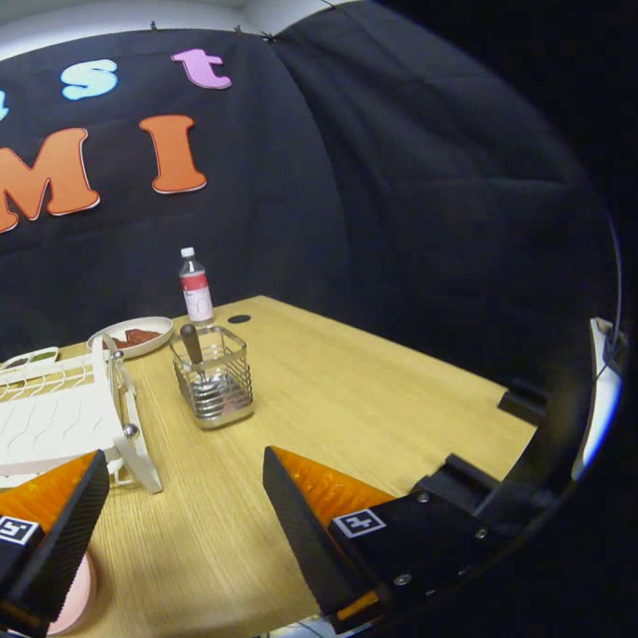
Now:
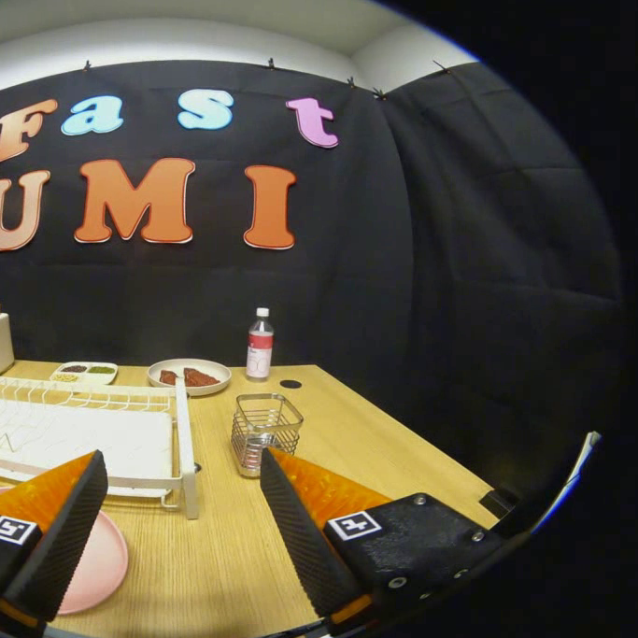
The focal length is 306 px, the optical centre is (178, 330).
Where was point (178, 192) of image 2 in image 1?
[76, 160]
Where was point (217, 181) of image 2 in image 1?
[113, 141]
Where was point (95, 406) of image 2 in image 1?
[33, 392]
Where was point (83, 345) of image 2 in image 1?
[22, 337]
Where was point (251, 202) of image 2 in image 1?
[152, 152]
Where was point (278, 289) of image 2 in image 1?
[202, 228]
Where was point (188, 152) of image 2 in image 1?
[77, 121]
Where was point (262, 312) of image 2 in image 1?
[186, 252]
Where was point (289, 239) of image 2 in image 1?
[200, 178]
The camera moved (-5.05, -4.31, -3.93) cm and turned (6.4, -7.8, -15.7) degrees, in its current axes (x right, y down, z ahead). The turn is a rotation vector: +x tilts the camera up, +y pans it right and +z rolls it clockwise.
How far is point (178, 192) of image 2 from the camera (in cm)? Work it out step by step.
In image 1: (76, 160)
Lens distortion: too large to triangulate
Estimated depth ≈ 82.4 cm
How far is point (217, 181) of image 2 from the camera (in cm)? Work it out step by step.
In image 1: (113, 141)
Lens distortion: too large to triangulate
Estimated depth ≈ 81.6 cm
